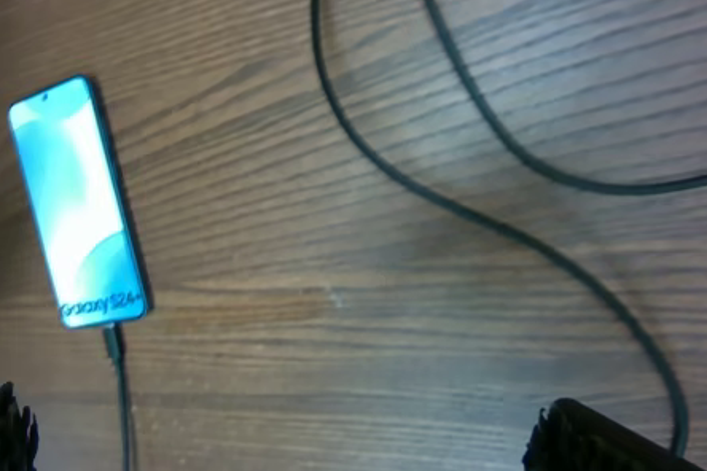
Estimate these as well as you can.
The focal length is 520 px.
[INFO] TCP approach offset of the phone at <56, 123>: 10.3 inches
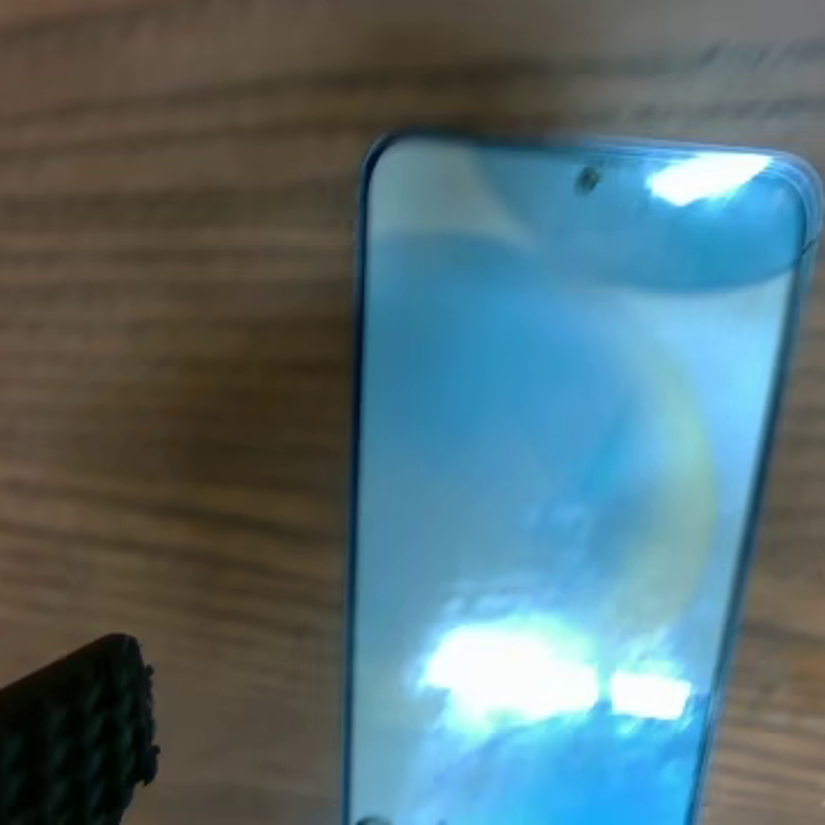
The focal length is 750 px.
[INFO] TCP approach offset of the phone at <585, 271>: 2.1 inches
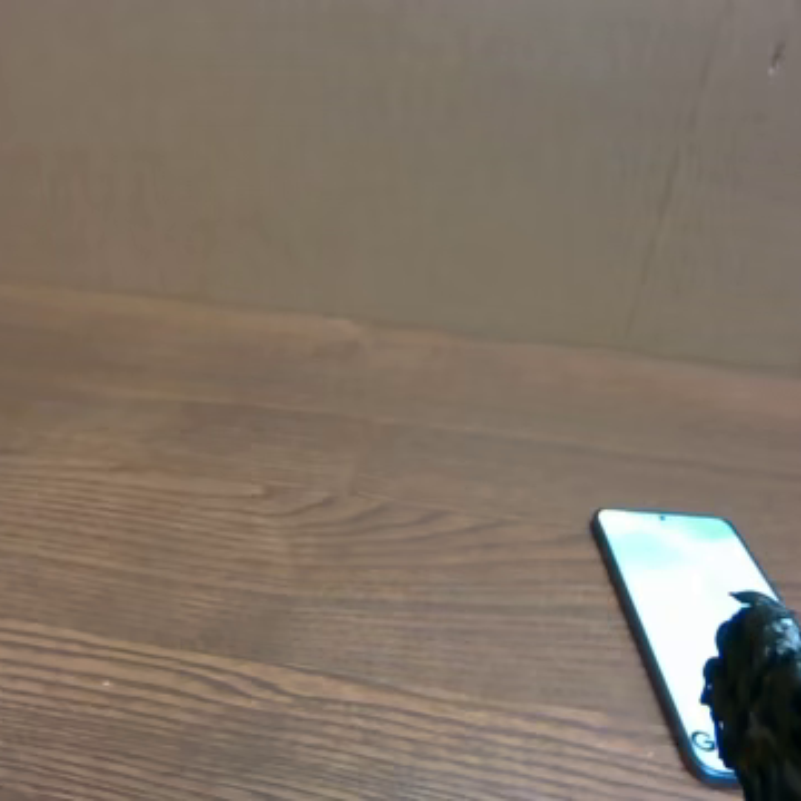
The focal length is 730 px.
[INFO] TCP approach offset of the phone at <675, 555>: 8.9 inches
